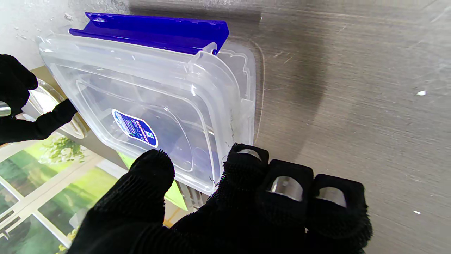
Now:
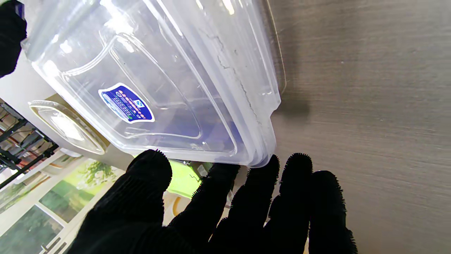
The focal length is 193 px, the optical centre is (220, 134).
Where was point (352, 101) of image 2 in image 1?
[309, 151]
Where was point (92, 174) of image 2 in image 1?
[58, 149]
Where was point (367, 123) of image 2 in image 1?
[317, 168]
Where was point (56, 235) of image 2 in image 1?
[9, 207]
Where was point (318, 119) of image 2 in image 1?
[283, 156]
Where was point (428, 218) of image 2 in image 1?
hidden
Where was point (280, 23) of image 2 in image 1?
[269, 85]
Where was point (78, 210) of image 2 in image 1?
[38, 185]
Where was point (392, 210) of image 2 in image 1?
hidden
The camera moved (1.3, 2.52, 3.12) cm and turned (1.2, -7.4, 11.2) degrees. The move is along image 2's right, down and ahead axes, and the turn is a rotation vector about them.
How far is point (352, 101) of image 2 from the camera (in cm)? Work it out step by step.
In image 1: (309, 151)
Lens distortion: small
Without the rotation = (309, 151) rotated by (-1.2, 7.4, -11.2) degrees = (344, 135)
Shift in y = 135 - 101 = 34 px
Pixels from centre = 135 - 134 = 1 px
Depth = (focal length * move down - pixels from centre * move ahead) / shift = (193 * 2.52 - 1 * 3.12) / 34 = (486.36 - 3.12) / 34 = 483.24 / 34 = 14.2 cm
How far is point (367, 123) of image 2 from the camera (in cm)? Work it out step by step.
In image 1: (317, 168)
Lens distortion: small
Without the rotation = (317, 168) rotated by (-1.2, 7.4, -11.2) degrees = (357, 151)
Shift in y = 151 - 123 = 28 px
Pixels from centre = 151 - 134 = 17 px
Depth = (focal length * move down - pixels from centre * move ahead) / shift = (193 * 2.52 - 17 * 3.12) / 28 = (486.36 - 53.04) / 28 = 433.32 / 28 = 15.5 cm
